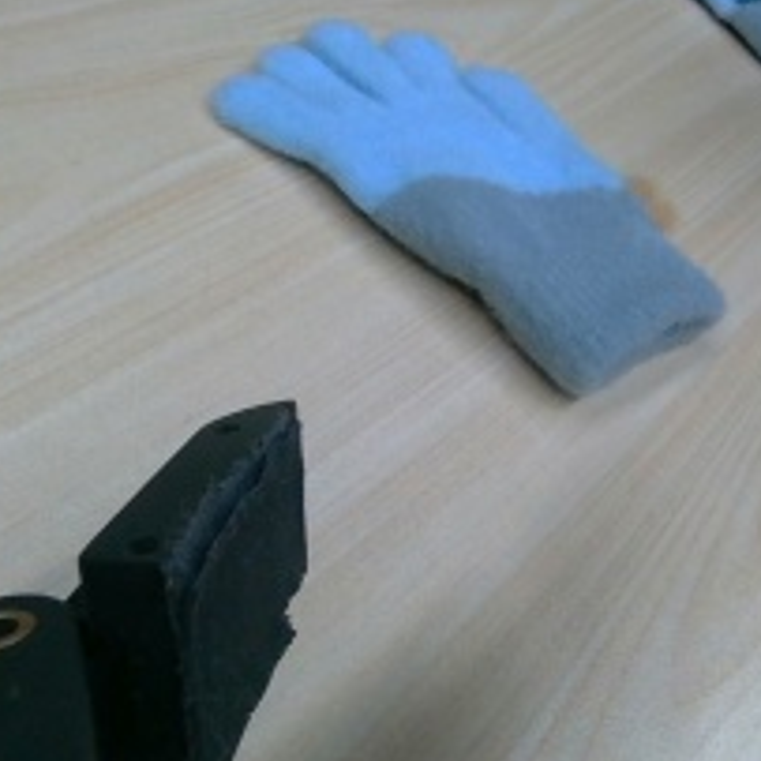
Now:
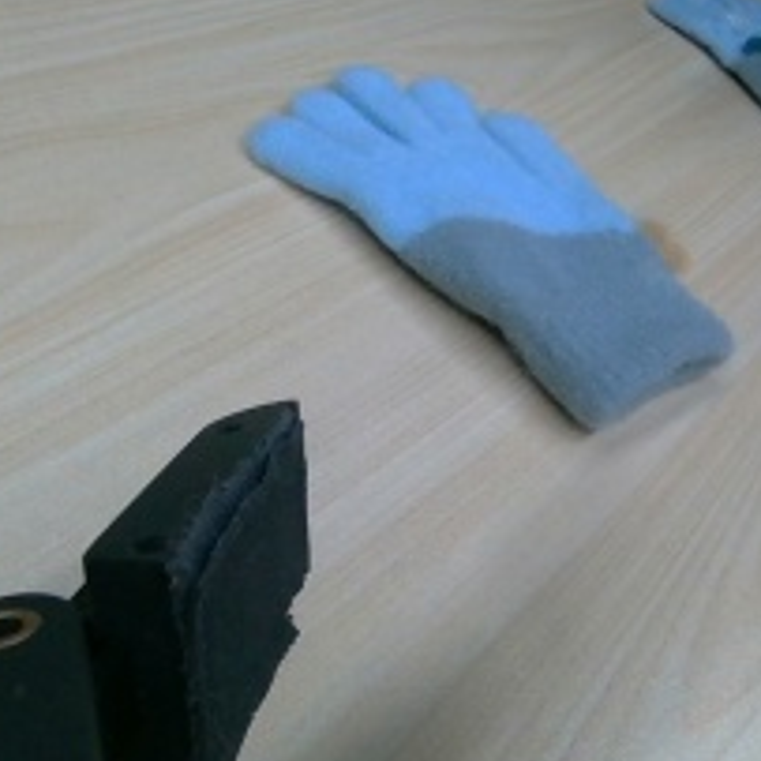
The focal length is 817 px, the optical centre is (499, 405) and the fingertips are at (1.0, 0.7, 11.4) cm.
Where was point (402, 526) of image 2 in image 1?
[375, 500]
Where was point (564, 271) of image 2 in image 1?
[546, 231]
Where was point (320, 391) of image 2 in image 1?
[287, 361]
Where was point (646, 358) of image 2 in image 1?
[632, 320]
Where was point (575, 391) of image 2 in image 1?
[557, 357]
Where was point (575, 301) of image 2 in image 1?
[557, 262]
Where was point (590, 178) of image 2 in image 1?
[575, 134]
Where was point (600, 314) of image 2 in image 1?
[584, 275]
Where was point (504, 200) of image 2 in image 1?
[483, 158]
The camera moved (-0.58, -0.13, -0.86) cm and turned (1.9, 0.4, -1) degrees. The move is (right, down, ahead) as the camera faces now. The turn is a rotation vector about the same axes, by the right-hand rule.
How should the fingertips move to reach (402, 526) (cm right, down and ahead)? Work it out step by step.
In image 1: (375, 500)
Lens distortion: small
With the camera's turn undone = (375, 500) rotated by (-1.9, -0.4, 1) degrees = (367, 525)
Disparity in x = 367 − 402 = -35 px
Pixels from centre = 367 − 499 = -132 px
Depth = (focal length × move right − pixels from centre × move ahead) ÷ disparity = (817 × (-0.58) − (-132) × (-0.86)) ÷ (-35) = (-473.86 − 113.52) ÷ (-35) = -587.38 ÷ (-35) = 16.8 cm
Right of the camera = (x − centre x) × depth ÷ focal length = (402 − 499) × 16.8 ÷ 817 = -2.0 cm
Down from the camera = (y − centre y) × depth ÷ focal length = (526 − 405) × 16.8 ÷ 817 = 2.5 cm
Offset = (right, down, depth) − fingertips = (-2.0, 2.5, 16.8) − (1.0, 0.7, 11.4) = (-3.0, 1.8, 5.4) cm
Between the fingers? no
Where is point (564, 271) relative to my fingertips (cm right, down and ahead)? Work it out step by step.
In image 1: (546, 231)
Lens distortion: small
With the camera's turn undone = (546, 231) rotated by (-1.9, -0.4, 1) degrees = (543, 260)
Disparity in x = 543 − 564 = -21 px
Pixels from centre = 543 − 499 = 44 px
Depth = (focal length × move right − pixels from centre × move ahead) ÷ disparity = (817 × (-0.58) − 44 × (-0.86)) ÷ (-21) = (-473.86 − (-37.84)) ÷ (-21) = -436.02 ÷ (-21) = 20.8 cm
Right of the camera = (x − centre x) × depth ÷ focal length = (564 − 499) × 20.8 ÷ 817 = 1.7 cm
Down from the camera = (y − centre y) × depth ÷ focal length = (271 − 405) × 20.8 ÷ 817 = -3.4 cm
Offset = (right, down, depth) − fingertips = (1.7, -3.4, 20.8) − (1.0, 0.7, 11.4) = (0.7, -4.1, 9.4) cm
Between the fingers? no
